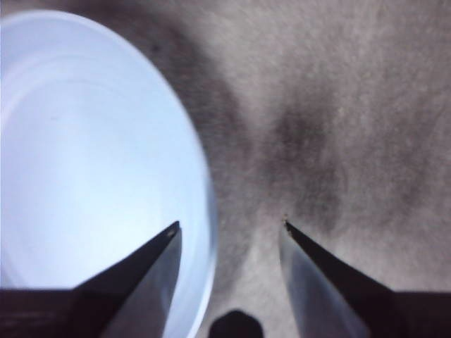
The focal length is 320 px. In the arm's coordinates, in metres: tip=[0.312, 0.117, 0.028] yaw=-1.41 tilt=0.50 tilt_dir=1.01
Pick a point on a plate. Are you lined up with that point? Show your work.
Plate: pixel (103, 163)
Spot straight below the gripper: (246, 220)
Gap right in the picture: about -0.079 m
Gap up in the picture: about 0.025 m
Picture right, in the arm's axes = (cos(yaw), sin(yaw)) = (cos(-1.41), sin(-1.41)) = (0.160, -0.987)
Picture up, in the arm's axes = (-sin(yaw), cos(yaw)) = (0.987, 0.160)
Move = gap right * picture right + gap up * picture up = -0.079 * (0.160, -0.987) + 0.025 * (0.987, 0.160) = (0.012, 0.082) m
New position = tip + move = (0.312, 0.117) + (0.012, 0.082) = (0.324, 0.199) m
Length of the move = sqrt(0.012^2 + 0.082^2) = 0.083 m
Lined up (within 0.02 m)? 0.083 >= 0.02, so no
